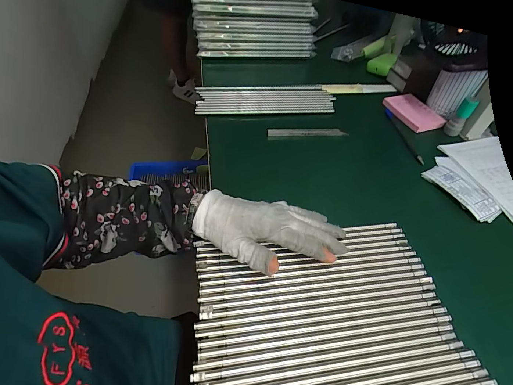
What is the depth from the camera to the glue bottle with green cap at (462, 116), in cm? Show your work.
Edges: (472, 96), (447, 135)
True span across the view ≈ 7.8 cm
Span in the image = √((472 − 447)² + (135 − 96)²) = 46 px
Focal length ≈ 290 px
Distance = focal length × true span / span in the image = 290 × 7.8 / 46 = 49.2 cm
